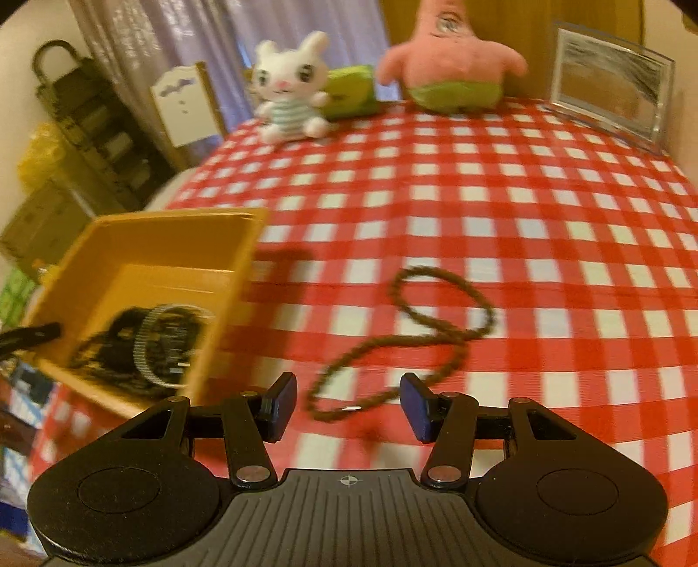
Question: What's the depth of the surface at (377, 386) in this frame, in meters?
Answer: 0.224 metres

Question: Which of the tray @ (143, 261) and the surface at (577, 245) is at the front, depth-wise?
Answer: The surface at (577, 245)

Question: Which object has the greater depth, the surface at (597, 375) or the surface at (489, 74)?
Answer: The surface at (489, 74)

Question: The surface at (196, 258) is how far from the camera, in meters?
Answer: 0.330 metres

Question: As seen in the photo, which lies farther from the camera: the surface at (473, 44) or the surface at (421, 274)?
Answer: The surface at (473, 44)

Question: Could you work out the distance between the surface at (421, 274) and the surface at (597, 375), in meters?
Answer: 0.168 metres

